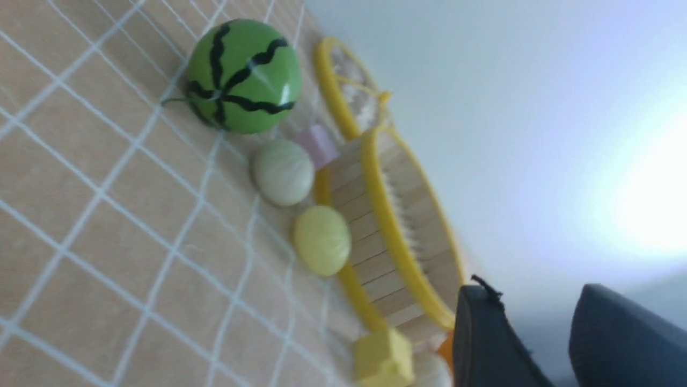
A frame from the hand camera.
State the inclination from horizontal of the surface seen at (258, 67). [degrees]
Approx. 51 degrees.
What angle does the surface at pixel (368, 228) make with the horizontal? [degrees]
Approx. 89 degrees.
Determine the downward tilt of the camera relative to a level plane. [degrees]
Approx. 20 degrees.
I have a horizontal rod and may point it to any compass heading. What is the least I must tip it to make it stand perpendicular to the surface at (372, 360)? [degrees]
Approx. 3 degrees.
